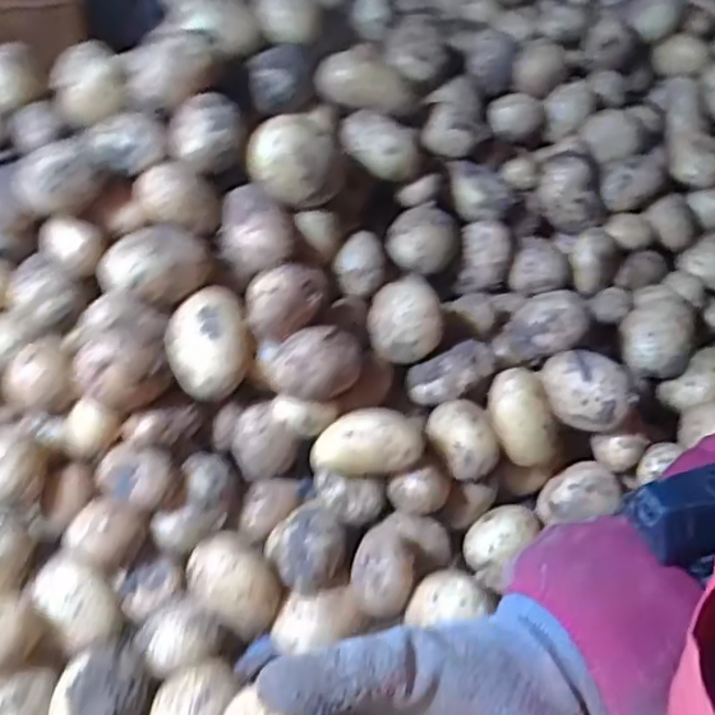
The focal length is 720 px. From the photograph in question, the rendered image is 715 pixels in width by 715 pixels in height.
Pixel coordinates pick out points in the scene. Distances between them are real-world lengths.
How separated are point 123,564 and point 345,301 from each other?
224 millimetres

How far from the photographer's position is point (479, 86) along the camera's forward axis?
643 millimetres

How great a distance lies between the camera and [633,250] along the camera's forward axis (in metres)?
0.624

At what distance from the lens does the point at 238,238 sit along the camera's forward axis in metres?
0.471

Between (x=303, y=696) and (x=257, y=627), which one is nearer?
(x=303, y=696)

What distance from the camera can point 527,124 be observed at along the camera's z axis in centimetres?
66.2

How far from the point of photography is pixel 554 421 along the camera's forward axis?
1.578 ft

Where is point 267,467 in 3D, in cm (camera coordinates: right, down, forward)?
(-5.8, 7.1, 46.3)

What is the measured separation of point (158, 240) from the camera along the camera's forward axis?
1.476 ft

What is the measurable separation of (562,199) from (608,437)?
0.747 feet

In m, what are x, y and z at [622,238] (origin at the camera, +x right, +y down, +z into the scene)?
(0.233, -0.105, 0.636)

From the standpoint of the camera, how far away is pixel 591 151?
0.639 meters

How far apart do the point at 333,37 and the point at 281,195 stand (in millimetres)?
175

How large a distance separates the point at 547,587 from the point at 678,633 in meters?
0.055

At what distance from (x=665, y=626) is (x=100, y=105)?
0.461 metres

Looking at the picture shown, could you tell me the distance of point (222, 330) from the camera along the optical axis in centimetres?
45.1

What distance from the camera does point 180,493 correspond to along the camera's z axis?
1.521 ft

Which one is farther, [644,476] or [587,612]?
[644,476]

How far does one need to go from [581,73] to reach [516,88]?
0.102 metres

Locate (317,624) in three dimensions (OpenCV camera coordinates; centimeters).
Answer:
(-2.4, 15.8, 42.6)

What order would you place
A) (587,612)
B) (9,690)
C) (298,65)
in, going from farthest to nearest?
(298,65) > (9,690) > (587,612)

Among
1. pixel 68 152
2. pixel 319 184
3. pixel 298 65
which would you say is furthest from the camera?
pixel 298 65
